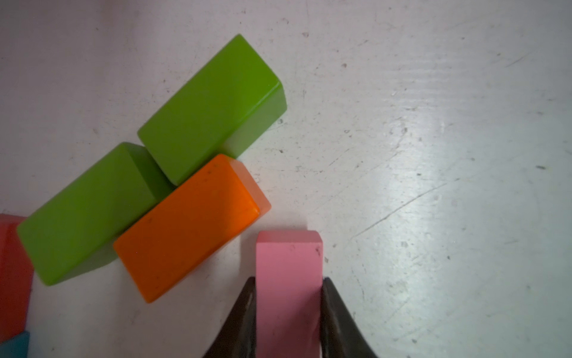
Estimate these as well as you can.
**In the actual world, pixel (409,84) is how far from the pink block near (287,278) in cm?**
10.9 centimeters

**how far is it pixel (200,129) to pixel (492,255)
Answer in cm.**
14.8 centimeters

**what is distance of pixel (409,84) to the camera
Answer in cm.**
10.5 centimeters

**From the camera's point of view, is pixel (257,43) more than 8 centimeters away? Reply YES or NO.**
YES

